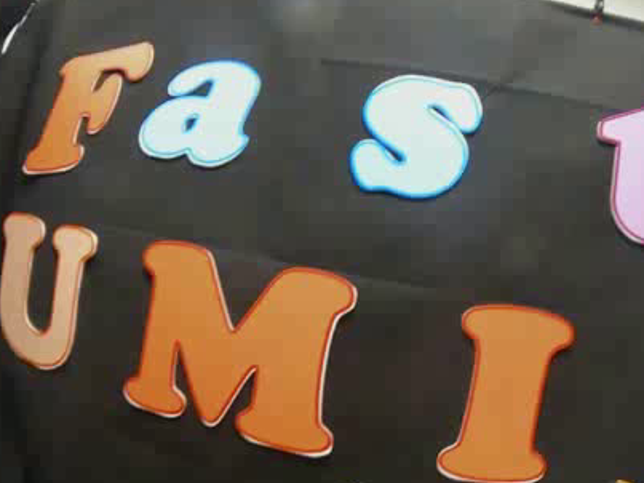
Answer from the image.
How far away from the viewer does point 315,248 sit?
=> The depth is 30.4 in.
Can you tell how far point 521,15 is from the camera?
=> Estimated at 34.0 in.
Compute the norm of the vector from point 171,178 to point 334,435.
=> It comes to 21.1 in.
does point 520,90 sit closer to the lens than point 334,435 does
=> no
What's the camera depth reading for point 262,267?
=> About 30.4 in from the camera.
Q: distance between point 315,248 and point 520,90?
=> My estimate is 18.2 in.
How far away from the viewer does point 171,178 sit?
=> The camera is 33.7 in from point 171,178.
